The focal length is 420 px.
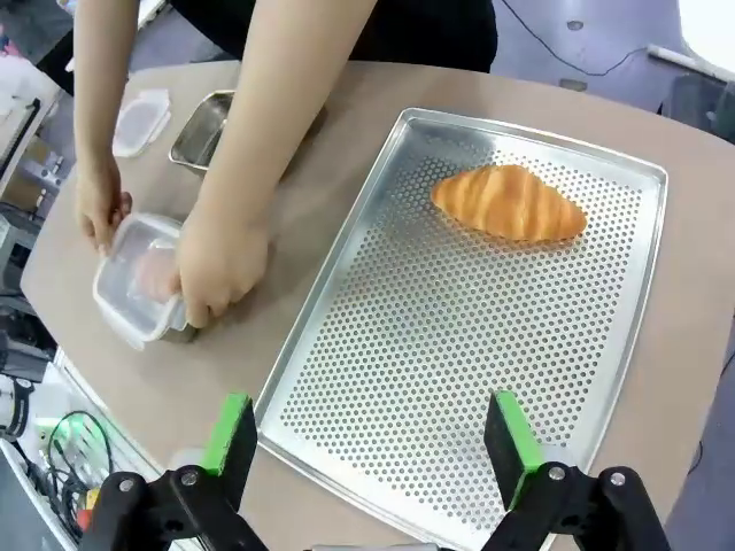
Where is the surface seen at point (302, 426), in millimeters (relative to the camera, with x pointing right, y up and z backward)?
(-63, -137, -380)

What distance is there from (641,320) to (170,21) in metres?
2.909

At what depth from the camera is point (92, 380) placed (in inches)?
17.91

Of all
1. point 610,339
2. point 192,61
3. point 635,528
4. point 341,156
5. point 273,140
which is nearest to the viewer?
point 635,528

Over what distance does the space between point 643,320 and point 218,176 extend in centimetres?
39.6

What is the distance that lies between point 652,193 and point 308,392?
16.05 inches

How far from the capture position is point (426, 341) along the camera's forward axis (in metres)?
0.374

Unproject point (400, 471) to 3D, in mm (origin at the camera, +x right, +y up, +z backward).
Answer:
(29, -169, -350)

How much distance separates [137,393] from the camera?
0.434 metres

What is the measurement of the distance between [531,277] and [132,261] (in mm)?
462

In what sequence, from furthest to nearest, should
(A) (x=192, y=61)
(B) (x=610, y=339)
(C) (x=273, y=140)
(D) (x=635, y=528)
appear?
1. (A) (x=192, y=61)
2. (B) (x=610, y=339)
3. (C) (x=273, y=140)
4. (D) (x=635, y=528)

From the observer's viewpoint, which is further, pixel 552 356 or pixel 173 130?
pixel 173 130

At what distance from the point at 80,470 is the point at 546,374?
0.758 meters

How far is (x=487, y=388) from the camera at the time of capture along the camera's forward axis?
35.1 centimetres

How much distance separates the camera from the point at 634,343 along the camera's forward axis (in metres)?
0.327

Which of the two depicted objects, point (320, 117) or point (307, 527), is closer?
point (307, 527)

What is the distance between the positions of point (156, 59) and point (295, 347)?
2.434 metres

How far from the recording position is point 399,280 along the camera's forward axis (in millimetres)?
394

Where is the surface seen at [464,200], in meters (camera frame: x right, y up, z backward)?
(0.085, 0.074, -0.357)

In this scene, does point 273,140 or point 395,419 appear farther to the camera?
point 395,419

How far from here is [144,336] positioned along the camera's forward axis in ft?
1.264

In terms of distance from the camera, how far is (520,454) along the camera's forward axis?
0.099 meters

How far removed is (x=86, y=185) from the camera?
1.412 ft
